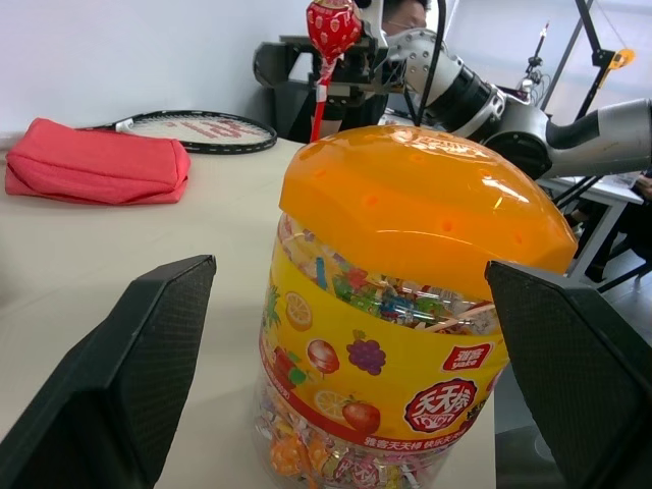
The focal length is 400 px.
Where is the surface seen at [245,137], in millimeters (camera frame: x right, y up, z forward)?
(-171, 232, 871)

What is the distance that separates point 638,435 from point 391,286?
91mm

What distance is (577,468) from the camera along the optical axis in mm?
67

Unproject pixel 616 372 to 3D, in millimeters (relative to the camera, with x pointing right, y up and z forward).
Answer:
(44, -19, 60)

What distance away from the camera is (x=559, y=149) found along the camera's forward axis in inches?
14.71

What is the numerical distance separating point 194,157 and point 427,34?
0.48m

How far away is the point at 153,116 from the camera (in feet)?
2.75

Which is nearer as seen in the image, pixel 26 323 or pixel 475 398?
pixel 475 398

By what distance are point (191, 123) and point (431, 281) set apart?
0.84 m

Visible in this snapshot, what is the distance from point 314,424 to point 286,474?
5.2 cm

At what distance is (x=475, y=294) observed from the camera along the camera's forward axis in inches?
5.59

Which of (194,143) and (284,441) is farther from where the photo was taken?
(194,143)

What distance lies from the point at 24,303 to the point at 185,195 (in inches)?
11.05

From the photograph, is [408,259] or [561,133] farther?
[561,133]

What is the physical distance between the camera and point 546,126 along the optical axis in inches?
15.03

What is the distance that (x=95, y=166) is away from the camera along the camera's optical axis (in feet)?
1.70

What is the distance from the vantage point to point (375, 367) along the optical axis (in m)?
0.16

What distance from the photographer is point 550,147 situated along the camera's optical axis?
37.5 cm

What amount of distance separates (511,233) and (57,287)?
361mm

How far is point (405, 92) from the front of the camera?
0.39 m

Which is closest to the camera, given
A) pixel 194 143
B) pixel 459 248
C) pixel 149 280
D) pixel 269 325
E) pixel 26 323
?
pixel 149 280

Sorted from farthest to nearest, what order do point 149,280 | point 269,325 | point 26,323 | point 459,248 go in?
point 26,323 → point 269,325 → point 459,248 → point 149,280

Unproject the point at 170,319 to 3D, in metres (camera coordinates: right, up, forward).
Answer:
(-0.028, -0.014, 0.074)
